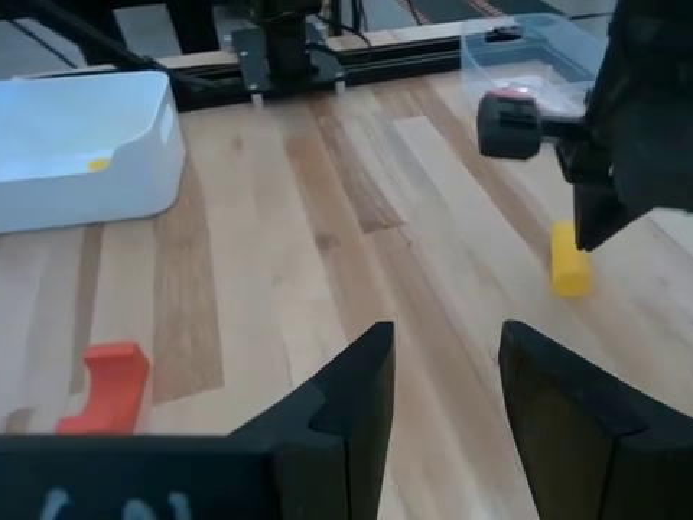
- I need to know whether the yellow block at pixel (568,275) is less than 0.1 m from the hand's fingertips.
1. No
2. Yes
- 1.
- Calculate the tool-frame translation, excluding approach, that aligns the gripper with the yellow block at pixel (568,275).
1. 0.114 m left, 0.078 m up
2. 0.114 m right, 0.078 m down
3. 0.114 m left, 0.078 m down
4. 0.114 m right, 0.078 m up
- 2.
